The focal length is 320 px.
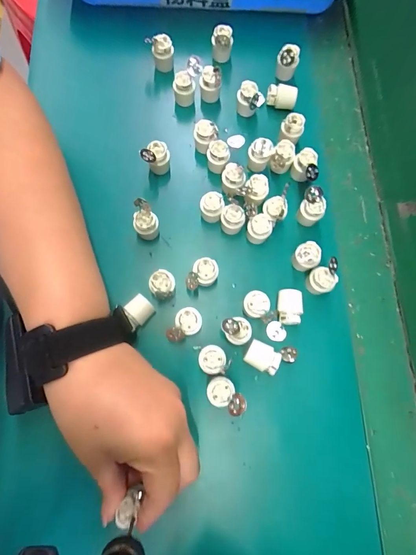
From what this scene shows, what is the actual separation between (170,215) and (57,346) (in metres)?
0.159

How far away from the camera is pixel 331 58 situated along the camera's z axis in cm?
34.8

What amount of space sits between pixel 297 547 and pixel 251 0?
520mm

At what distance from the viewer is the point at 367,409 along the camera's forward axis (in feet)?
0.869

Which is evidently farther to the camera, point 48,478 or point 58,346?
point 48,478

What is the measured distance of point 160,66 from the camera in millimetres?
329

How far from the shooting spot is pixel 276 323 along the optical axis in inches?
10.78

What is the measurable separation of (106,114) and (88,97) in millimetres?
32

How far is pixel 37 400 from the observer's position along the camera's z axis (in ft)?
0.737

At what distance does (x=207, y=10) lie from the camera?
14.09 inches

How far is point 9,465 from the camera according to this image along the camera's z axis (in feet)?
0.840

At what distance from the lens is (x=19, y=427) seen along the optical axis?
0.265 meters

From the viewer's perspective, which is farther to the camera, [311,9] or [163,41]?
[311,9]

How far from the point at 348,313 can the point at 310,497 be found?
0.526 ft

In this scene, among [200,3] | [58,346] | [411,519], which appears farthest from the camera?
[200,3]

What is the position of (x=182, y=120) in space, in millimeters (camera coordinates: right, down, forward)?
(-28, -170, 342)

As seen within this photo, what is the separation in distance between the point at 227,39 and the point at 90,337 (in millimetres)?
314

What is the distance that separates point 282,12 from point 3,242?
15.31 inches

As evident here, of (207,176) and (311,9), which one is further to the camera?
(311,9)

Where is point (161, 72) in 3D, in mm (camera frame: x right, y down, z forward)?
(-50, -217, 334)

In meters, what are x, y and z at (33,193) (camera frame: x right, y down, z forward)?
(-0.124, -0.060, 0.224)

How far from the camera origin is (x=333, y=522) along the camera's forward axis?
0.845 ft

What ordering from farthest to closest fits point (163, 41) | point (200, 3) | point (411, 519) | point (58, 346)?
point (200, 3) → point (163, 41) → point (411, 519) → point (58, 346)
